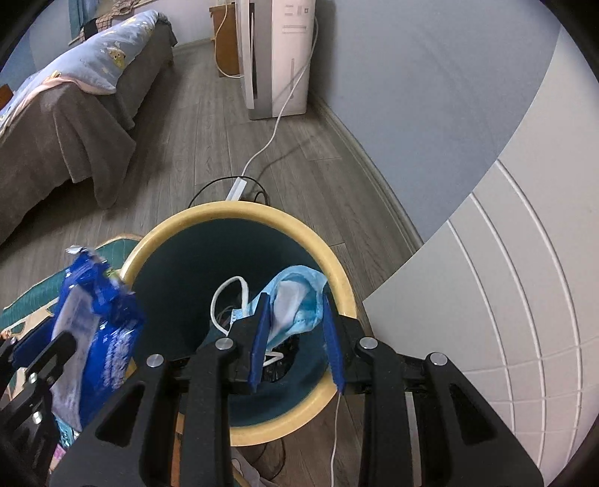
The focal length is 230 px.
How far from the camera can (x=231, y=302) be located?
392 mm

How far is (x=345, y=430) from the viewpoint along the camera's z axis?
0.346 meters

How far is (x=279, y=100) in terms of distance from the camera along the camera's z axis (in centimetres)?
75.4

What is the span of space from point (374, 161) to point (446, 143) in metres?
0.270

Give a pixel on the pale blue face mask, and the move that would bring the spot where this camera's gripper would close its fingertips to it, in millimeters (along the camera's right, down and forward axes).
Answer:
[296, 307], offset (-1, -7, -23)

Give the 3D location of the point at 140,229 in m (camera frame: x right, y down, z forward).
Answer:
(-0.443, -0.046, 0.546)

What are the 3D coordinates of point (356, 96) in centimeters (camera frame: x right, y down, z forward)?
(17.5, -43.4, 55.3)

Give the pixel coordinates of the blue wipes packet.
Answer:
(101, 330)

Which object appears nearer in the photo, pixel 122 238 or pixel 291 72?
pixel 122 238

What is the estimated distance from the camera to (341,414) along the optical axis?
0.365m

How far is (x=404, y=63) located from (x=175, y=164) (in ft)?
2.409

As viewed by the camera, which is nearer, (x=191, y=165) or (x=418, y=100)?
(x=418, y=100)

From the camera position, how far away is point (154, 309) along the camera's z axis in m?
0.243

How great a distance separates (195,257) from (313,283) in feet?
0.736

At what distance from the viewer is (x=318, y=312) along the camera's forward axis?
0.115m

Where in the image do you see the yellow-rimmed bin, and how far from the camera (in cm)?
(240,210), 26.1 cm

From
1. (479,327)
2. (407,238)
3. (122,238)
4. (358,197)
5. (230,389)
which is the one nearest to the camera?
(230,389)

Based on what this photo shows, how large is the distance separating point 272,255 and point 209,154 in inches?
22.45

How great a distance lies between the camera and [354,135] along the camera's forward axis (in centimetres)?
64.6

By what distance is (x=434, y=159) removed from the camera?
375mm
